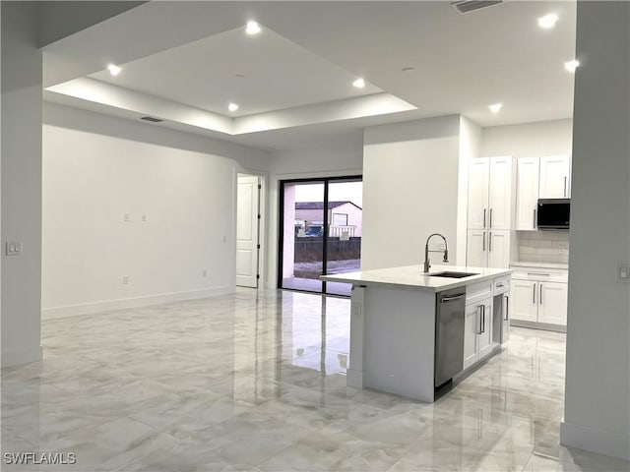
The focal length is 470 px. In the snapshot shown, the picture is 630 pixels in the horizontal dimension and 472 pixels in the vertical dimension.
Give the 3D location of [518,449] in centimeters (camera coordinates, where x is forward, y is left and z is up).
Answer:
(271, -117, -124)

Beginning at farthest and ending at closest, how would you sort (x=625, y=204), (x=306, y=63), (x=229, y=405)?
(x=306, y=63), (x=229, y=405), (x=625, y=204)

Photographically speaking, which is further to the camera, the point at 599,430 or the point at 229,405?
the point at 229,405

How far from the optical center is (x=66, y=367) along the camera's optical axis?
4074 mm

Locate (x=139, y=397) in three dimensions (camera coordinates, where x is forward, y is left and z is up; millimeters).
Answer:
(3385, 1269, -1169)

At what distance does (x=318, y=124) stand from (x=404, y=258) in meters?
2.38

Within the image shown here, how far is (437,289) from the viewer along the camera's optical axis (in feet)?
10.9

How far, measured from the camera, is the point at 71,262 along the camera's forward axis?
6402 millimetres

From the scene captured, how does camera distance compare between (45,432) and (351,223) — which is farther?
(351,223)

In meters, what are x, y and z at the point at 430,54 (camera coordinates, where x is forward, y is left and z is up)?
(4.21, -1.04, 1.63)

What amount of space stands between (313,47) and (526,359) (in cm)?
359

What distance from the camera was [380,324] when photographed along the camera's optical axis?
144 inches

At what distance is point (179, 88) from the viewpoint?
20.7 ft

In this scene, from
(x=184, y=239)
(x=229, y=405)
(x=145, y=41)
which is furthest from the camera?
(x=184, y=239)

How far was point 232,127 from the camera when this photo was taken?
317 inches

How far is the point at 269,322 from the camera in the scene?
6211 millimetres

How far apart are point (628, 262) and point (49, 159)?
641 cm

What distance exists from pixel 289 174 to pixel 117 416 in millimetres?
6802

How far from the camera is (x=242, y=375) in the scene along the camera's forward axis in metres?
3.95

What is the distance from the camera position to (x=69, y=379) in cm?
376

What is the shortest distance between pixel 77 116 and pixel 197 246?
2.82 metres

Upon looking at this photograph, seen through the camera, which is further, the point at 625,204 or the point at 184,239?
the point at 184,239

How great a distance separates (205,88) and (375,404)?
4.77 m
